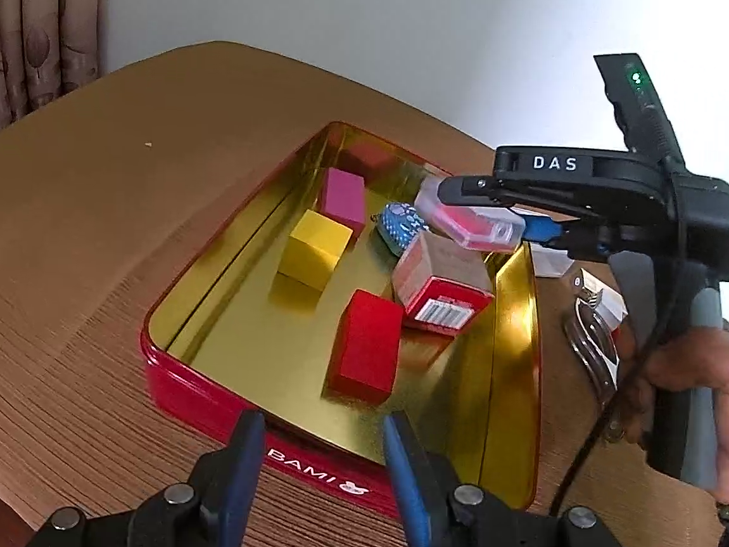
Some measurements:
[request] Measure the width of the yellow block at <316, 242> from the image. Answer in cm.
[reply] 2.9
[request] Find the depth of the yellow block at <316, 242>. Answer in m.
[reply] 0.203
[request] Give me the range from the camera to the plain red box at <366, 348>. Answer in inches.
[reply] 7.5
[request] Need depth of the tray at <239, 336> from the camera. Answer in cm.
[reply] 19.3
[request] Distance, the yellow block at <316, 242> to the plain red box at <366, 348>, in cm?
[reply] 6.1
